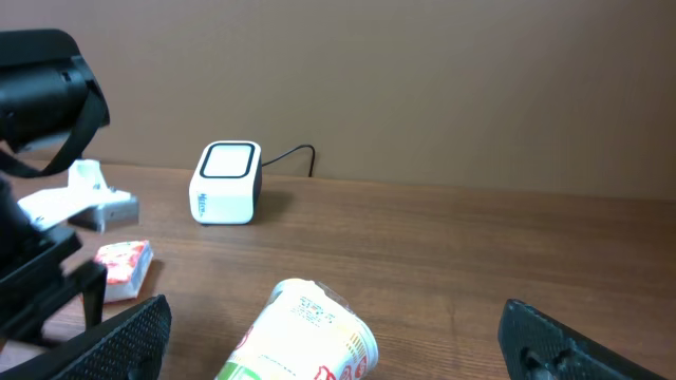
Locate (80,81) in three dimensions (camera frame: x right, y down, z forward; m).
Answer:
(-0.163, -0.069, 0.217)

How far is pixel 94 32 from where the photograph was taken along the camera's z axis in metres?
0.591

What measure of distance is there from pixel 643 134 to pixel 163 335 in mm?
718

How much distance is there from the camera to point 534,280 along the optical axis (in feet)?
1.295

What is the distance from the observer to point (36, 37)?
206 millimetres

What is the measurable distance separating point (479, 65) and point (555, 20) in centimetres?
11.5

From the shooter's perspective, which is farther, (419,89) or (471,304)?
(419,89)

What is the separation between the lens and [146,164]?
696 mm

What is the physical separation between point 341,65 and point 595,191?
49.3cm

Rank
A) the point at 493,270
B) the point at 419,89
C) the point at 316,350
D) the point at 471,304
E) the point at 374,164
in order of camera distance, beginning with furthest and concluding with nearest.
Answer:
the point at 374,164
the point at 419,89
the point at 493,270
the point at 471,304
the point at 316,350

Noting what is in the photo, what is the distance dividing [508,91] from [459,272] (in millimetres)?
317

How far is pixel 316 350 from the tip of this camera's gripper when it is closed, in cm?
13.7

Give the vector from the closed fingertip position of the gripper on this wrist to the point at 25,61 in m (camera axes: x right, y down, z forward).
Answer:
(-0.182, -0.110, 0.105)

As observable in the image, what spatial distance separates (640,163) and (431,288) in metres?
0.467

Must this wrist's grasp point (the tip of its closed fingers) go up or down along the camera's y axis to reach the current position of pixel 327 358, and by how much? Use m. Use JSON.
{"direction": "down", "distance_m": 0.071}

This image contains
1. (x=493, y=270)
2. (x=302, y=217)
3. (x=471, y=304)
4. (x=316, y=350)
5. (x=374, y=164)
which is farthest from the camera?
(x=374, y=164)

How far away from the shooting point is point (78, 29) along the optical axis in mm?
593

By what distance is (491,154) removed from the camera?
59.2 centimetres

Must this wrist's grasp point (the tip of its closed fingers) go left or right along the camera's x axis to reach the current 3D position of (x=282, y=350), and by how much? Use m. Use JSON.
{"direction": "left", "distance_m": 0.032}

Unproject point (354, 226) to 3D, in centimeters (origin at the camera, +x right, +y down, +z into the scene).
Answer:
(2.8, 5.4, 49.8)

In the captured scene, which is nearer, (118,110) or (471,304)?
(471,304)

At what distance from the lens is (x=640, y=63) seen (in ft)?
1.648

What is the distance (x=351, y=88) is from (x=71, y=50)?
1.359ft

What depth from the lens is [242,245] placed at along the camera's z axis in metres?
0.450

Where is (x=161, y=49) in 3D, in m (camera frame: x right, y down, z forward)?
(-0.300, -0.242, 0.588)

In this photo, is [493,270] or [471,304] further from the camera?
[493,270]

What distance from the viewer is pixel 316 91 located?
58.5 cm
